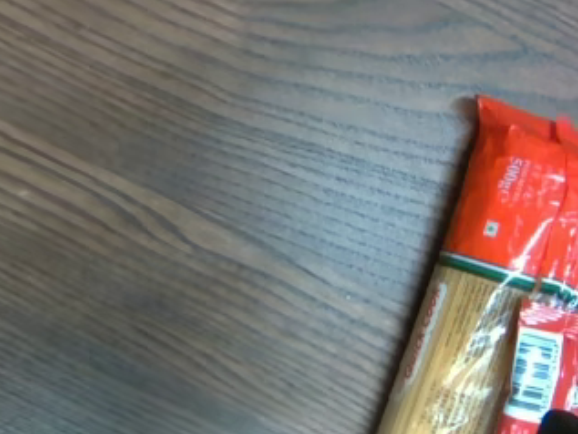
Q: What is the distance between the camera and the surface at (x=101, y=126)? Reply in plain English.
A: Depth: 24.3 centimeters.
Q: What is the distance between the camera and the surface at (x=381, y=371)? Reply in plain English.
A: Depth: 26.0 centimeters.
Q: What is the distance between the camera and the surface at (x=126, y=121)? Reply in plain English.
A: Depth: 24.5 centimeters.
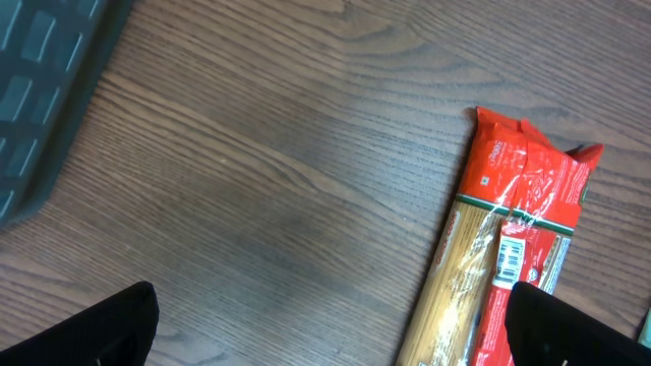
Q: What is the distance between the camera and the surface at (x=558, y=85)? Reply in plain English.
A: Depth: 24.8 centimeters.
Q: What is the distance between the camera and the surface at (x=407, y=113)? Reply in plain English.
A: Depth: 24.9 centimeters.
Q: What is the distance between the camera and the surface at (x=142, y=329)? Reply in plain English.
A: Depth: 8.8 centimeters.
